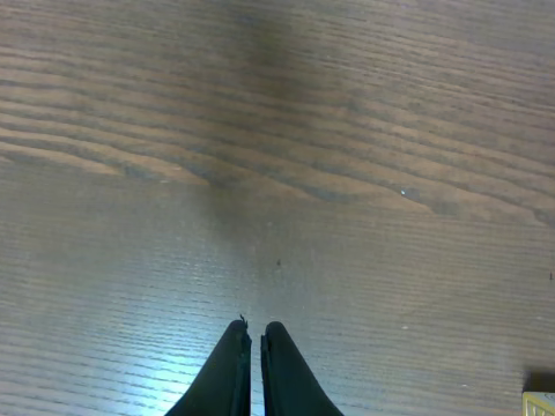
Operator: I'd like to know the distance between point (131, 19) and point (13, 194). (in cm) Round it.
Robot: That's roughly 15cm.
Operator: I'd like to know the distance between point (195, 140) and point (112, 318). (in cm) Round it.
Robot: That's roughly 13cm.
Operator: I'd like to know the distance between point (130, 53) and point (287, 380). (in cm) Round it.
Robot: That's roughly 26cm.
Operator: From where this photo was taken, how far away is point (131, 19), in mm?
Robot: It's roughly 263mm from the lens.
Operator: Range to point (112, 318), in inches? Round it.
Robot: I'd estimate 10in.
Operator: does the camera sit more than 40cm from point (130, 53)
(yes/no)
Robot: No.
